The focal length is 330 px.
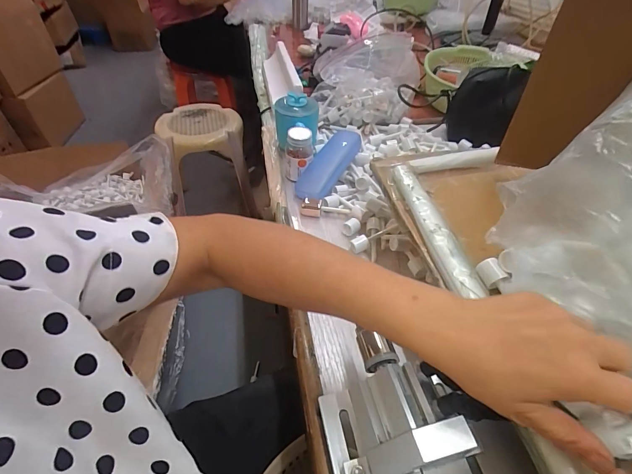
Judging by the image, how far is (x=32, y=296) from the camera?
0.163 metres

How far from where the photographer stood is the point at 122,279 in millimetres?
207

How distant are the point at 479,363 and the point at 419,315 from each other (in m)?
0.042

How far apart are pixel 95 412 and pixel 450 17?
5.298ft

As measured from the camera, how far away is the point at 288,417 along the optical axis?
0.481 m

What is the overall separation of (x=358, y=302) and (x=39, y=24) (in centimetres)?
244.9

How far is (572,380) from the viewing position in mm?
174

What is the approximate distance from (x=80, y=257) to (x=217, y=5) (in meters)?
1.742

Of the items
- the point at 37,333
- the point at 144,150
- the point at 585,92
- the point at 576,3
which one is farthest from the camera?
the point at 144,150

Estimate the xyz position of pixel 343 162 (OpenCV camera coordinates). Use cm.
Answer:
(4.5, -12.6, 55.3)

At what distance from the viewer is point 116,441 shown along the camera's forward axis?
7.34 inches

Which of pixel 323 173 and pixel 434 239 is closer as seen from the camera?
pixel 434 239

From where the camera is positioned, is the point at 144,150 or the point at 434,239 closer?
the point at 434,239

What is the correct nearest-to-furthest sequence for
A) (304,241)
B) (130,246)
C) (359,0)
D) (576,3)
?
(130,246), (304,241), (576,3), (359,0)

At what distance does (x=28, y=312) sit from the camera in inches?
6.36

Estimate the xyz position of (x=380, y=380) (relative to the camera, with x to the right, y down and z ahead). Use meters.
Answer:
(0.050, 0.111, 0.254)

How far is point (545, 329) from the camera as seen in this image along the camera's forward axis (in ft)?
0.615

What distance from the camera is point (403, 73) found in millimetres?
635

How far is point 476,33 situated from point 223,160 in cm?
129.8

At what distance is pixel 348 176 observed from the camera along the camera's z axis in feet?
1.846

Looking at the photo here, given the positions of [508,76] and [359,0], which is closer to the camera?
[508,76]

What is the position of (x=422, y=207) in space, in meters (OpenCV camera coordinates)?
(0.115, -0.032, 0.356)

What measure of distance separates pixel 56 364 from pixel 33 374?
0.037 feet
